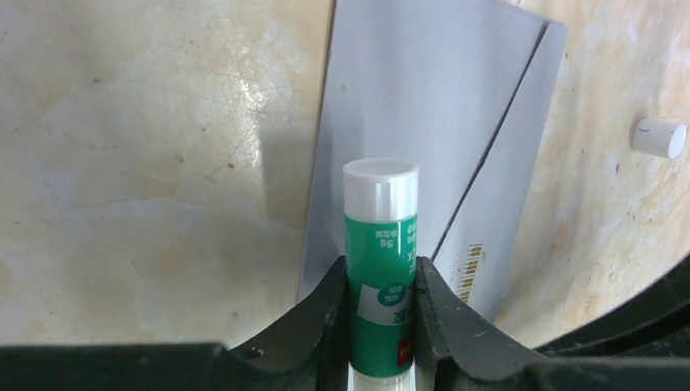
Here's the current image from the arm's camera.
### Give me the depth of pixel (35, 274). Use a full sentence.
Pixel (35, 274) lies at roughly 10.6 centimetres from the camera.

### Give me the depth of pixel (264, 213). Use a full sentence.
Pixel (264, 213) lies at roughly 13.3 centimetres from the camera.

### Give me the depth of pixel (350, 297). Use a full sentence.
Pixel (350, 297) lies at roughly 12.3 centimetres from the camera.

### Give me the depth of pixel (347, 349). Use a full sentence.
Pixel (347, 349) lies at roughly 12.3 centimetres from the camera.

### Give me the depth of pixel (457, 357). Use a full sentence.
Pixel (457, 357) lies at roughly 7.1 centimetres from the camera.

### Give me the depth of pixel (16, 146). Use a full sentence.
Pixel (16, 146) lies at roughly 9.8 centimetres from the camera.

